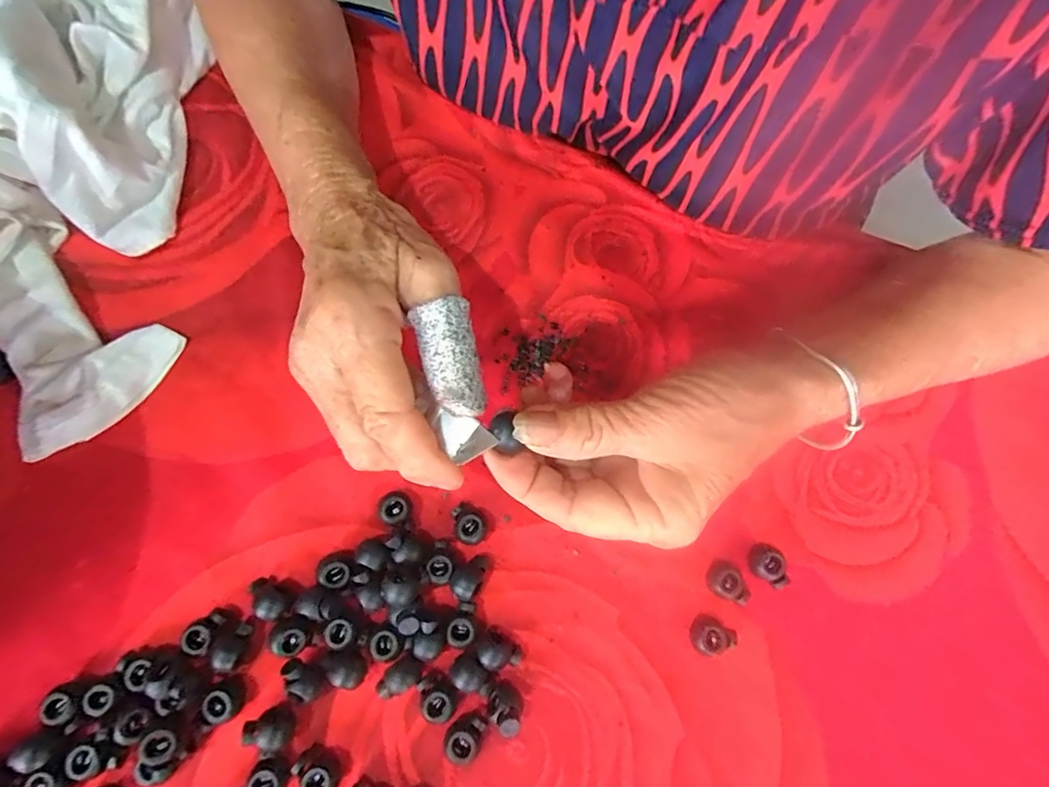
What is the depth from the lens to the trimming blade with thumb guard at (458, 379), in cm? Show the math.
Opposite edges: (432, 299), (467, 462)
True size parallel to the image plane ~ 6.3 cm
Size in pixels = sqrt((467 - 432)**2 + (462 - 299)**2) = 167 px
Focal length ~ 500 px
Depth = focal length * true size / size in pixels = 500 * 6.3 / 167 = 18.9 cm
